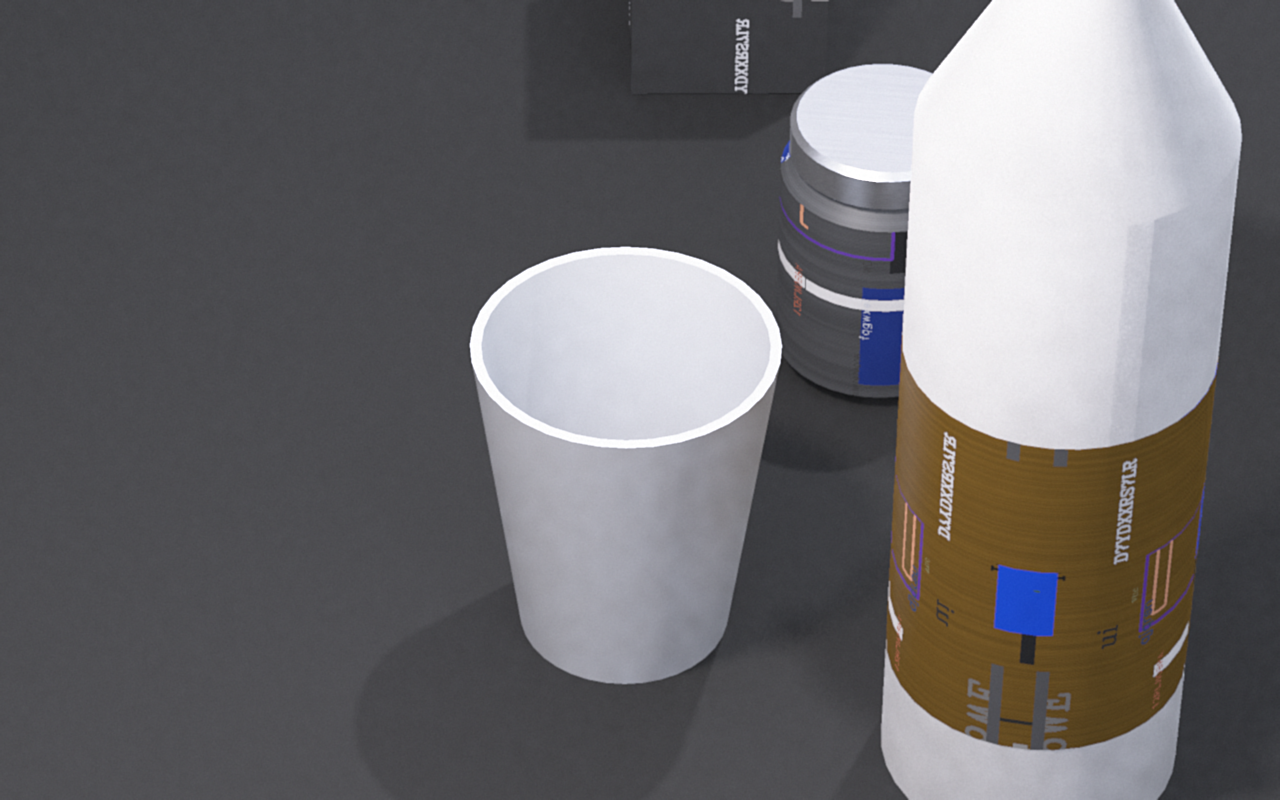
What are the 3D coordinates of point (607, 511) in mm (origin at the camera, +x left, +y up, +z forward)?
(9, -32, 1461)

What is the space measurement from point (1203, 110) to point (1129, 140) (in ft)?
0.09

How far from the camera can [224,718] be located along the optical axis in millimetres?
1507

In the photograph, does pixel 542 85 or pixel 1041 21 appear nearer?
pixel 1041 21

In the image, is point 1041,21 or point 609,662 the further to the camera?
point 609,662

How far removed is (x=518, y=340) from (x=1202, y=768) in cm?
24.1

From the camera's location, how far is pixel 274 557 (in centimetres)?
156.2

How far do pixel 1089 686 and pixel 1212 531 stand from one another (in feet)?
0.52

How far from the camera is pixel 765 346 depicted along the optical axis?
1.48 m

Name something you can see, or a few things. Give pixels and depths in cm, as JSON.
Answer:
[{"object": "cup", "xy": [617, 510], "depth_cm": 146.0}]

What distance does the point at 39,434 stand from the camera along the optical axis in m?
1.60

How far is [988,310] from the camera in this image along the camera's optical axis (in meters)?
1.34

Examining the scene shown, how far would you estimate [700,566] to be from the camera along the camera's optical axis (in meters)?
1.49

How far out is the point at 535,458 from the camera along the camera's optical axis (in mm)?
1456

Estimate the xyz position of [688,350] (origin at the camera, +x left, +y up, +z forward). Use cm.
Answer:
(-1.5, 1.5, 152.0)

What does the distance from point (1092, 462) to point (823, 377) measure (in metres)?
0.25

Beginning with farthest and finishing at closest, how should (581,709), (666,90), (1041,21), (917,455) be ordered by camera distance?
1. (666,90)
2. (581,709)
3. (917,455)
4. (1041,21)

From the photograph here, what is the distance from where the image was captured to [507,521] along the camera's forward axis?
1499 millimetres
